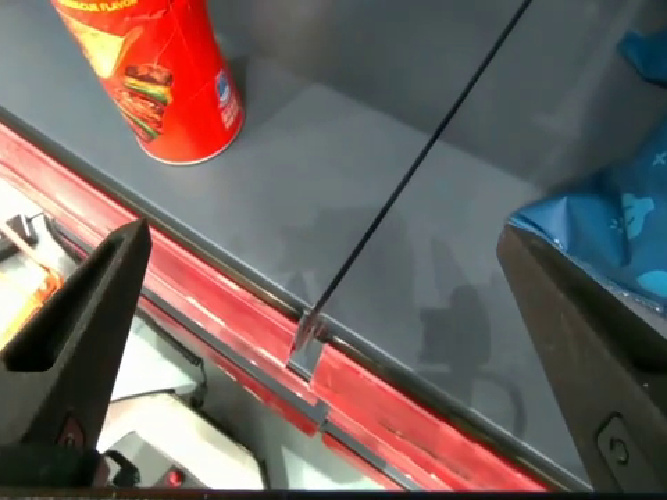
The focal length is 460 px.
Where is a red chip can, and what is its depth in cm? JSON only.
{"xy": [147, 42], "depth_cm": 18.6}
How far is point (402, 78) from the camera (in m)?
0.28
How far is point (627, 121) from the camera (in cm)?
24.9
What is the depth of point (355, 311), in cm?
22.3
